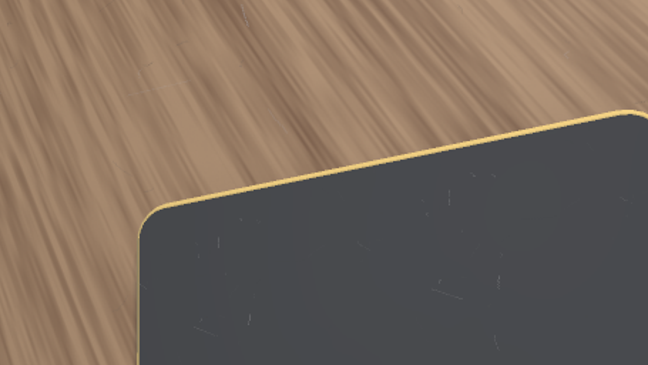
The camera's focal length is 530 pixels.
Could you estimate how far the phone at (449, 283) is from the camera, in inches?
5.5 inches.
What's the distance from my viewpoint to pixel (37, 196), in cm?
19.8 centimeters.
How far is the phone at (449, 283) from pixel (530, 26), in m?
0.084 meters.
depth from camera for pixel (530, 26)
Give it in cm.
15.9 centimeters.
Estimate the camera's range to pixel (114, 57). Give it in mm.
204 millimeters.
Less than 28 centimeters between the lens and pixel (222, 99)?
Yes.
